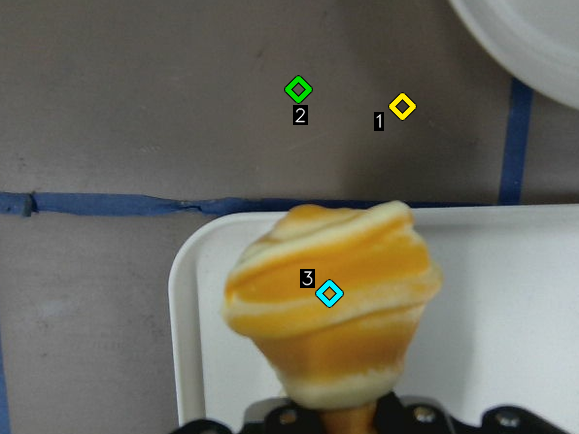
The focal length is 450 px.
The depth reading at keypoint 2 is 7.6 inches.
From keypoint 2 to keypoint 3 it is 4.2 inches.
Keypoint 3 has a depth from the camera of 4.7 inches.
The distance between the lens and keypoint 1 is 7.7 inches.
